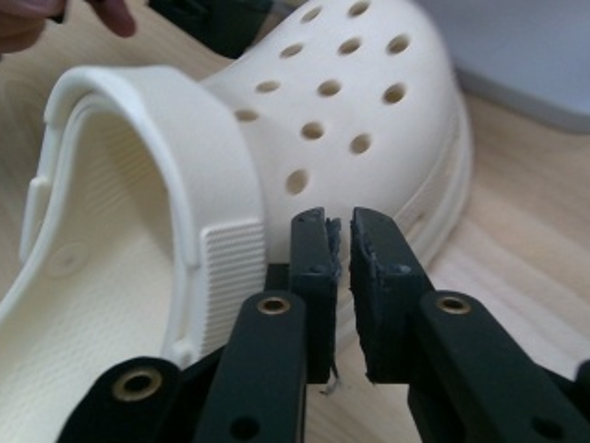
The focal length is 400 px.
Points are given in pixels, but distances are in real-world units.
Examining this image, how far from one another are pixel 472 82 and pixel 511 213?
7.3cm

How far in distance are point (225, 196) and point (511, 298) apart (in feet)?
0.393

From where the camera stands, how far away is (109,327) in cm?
16.2

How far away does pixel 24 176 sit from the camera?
25.4 cm

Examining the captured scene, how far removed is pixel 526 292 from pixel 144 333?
0.496ft

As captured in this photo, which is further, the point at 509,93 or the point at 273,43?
the point at 509,93

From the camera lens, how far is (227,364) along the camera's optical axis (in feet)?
0.188

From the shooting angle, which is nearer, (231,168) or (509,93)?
(231,168)

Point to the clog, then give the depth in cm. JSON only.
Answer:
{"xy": [222, 174], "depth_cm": 9.9}

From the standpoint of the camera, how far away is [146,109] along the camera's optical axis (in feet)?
0.319

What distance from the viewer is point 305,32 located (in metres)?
0.156

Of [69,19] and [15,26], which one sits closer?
[15,26]

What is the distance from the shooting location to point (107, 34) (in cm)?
30.7

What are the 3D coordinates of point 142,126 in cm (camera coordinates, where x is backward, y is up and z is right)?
(-9.6, 2.3, -3.6)

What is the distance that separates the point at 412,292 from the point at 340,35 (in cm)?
11.1

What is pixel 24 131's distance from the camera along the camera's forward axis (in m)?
0.274

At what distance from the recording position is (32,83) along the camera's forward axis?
0.299 m

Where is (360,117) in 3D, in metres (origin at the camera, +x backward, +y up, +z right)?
(-0.119, 0.031, 0.020)
